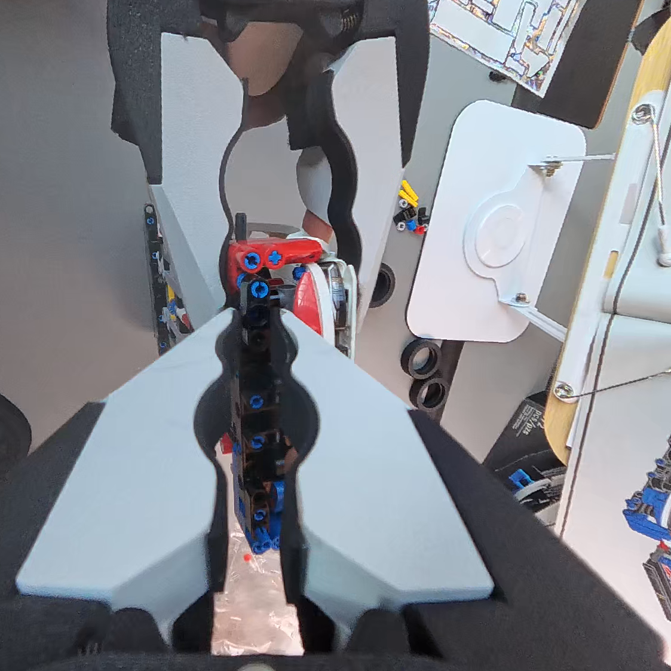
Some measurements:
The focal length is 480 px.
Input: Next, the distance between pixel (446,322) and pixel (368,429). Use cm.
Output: Straight line: 46.0 cm.
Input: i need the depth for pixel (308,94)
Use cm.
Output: 17.0 cm from the camera.
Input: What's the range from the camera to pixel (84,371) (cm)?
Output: The camera is 38.0 cm from pixel (84,371).
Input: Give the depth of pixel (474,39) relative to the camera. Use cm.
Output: The depth is 45.4 cm.
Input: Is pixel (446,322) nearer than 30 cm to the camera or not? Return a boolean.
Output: false
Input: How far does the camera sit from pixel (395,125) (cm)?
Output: It's roughly 17.3 cm from the lens.
